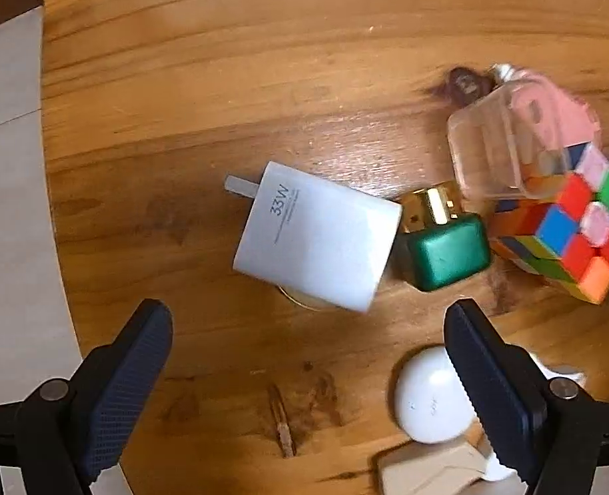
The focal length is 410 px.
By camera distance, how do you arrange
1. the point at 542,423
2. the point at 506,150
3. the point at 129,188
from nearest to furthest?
the point at 542,423 → the point at 506,150 → the point at 129,188

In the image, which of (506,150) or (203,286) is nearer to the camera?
(506,150)

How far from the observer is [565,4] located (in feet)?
0.630

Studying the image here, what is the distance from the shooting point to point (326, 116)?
19.2 centimetres

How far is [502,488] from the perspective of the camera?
0.644ft

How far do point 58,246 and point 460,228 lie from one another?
0.198m

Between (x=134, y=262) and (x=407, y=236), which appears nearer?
(x=407, y=236)

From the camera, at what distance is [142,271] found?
0.194 m

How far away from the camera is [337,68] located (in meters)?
0.190

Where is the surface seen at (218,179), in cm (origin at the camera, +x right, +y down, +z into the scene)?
(-4.1, -3.2, 19.2)

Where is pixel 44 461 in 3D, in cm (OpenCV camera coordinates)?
(-4.7, 4.1, 5.7)

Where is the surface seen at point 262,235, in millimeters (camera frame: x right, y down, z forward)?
(-15, -4, 152)

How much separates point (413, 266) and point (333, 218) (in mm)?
43

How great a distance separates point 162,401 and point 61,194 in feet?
0.400

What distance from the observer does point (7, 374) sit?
0.844 metres

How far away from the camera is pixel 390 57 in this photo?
19.0 cm

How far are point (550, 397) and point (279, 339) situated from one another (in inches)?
5.65

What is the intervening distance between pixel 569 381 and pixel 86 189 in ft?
0.702

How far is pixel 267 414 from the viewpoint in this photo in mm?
204

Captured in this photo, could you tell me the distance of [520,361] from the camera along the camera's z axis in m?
0.084

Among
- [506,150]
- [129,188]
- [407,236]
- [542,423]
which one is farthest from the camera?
[129,188]

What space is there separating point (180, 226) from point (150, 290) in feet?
0.120
